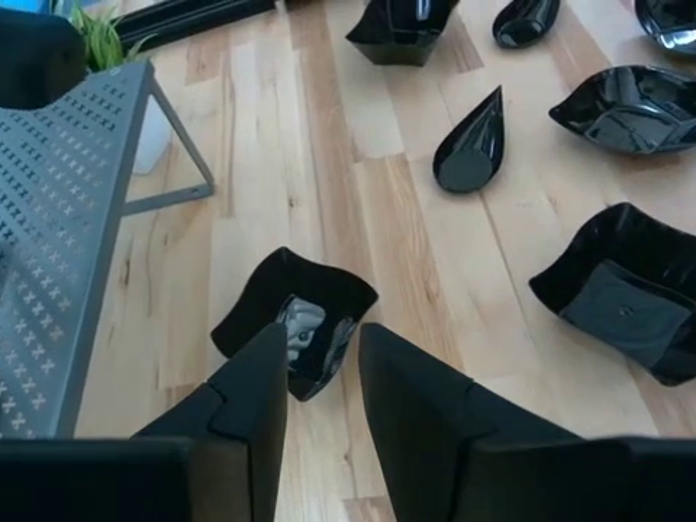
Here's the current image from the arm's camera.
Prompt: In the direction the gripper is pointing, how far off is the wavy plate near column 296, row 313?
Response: Around 8 in

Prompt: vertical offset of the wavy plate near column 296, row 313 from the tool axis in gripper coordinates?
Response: 4 in down

